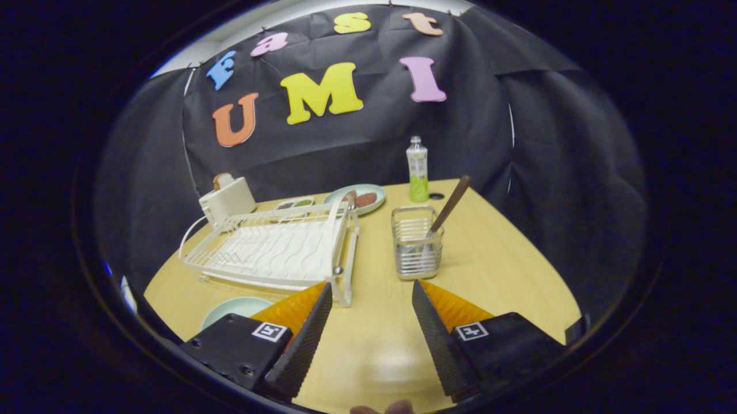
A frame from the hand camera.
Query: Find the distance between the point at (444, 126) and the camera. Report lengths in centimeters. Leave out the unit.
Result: 69.2
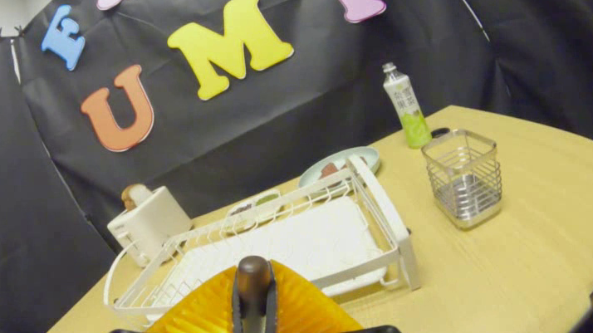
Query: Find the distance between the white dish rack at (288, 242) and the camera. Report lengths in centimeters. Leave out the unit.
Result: 41.9
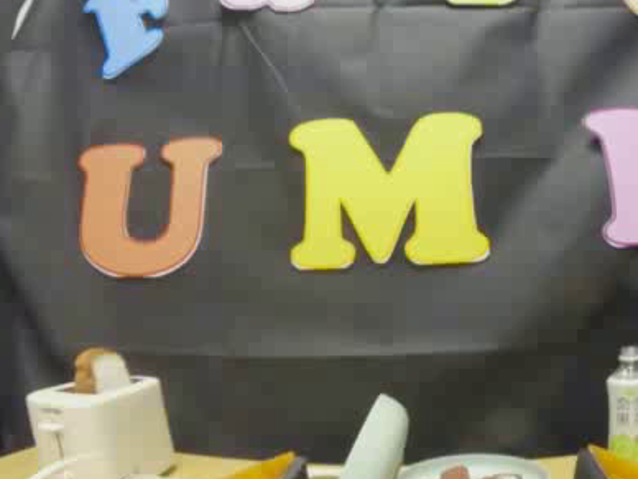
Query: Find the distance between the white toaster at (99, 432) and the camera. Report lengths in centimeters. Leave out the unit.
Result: 56.4
